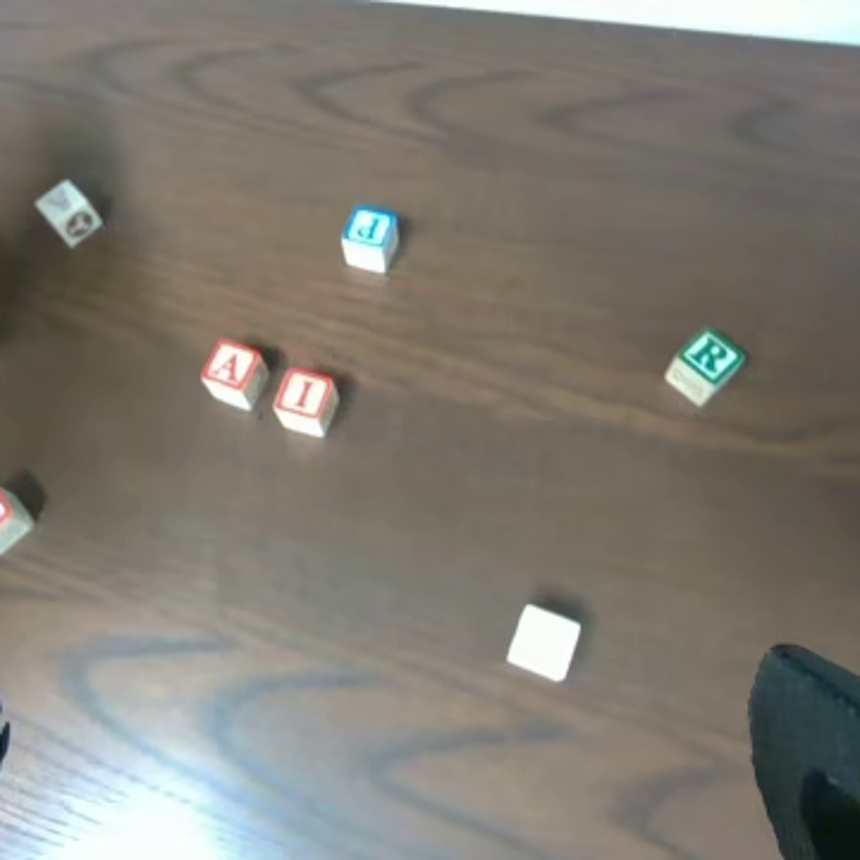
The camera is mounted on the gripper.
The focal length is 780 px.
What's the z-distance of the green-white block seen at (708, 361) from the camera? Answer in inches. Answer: Roughly 18.3in from the viewpoint.
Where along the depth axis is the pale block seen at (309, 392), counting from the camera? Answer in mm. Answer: Around 486mm.
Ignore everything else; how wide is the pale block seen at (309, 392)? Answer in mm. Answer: 38mm wide.
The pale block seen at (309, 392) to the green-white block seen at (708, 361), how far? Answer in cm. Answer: Around 24.3cm, point to point.
